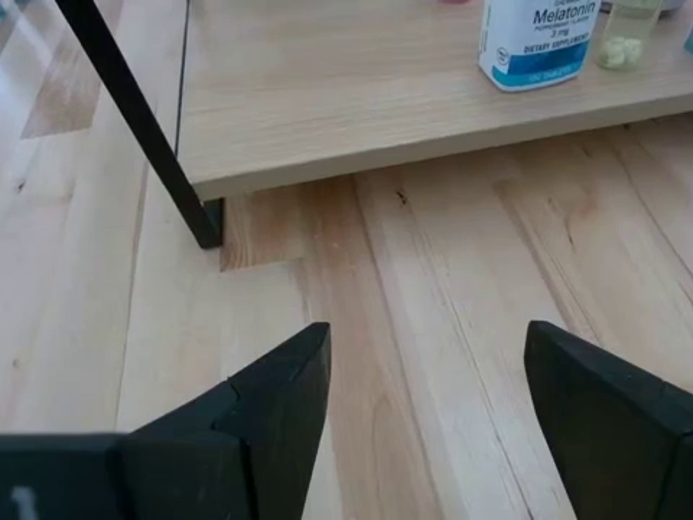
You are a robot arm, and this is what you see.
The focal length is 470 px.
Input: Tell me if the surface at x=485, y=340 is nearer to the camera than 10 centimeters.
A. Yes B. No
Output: B
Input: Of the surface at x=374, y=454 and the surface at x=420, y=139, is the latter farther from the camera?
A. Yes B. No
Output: A
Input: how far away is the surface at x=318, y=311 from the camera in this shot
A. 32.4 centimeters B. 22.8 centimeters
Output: B
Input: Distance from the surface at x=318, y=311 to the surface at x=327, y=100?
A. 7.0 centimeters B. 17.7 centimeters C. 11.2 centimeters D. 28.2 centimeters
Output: C
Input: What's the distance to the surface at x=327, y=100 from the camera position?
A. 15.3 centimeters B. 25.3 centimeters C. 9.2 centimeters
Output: B
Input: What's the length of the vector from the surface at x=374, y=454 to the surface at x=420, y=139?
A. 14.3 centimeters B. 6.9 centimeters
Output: A
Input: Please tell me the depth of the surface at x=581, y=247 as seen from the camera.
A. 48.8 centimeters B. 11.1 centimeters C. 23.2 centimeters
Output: C
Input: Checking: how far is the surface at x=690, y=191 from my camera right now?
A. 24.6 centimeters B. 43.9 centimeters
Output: A
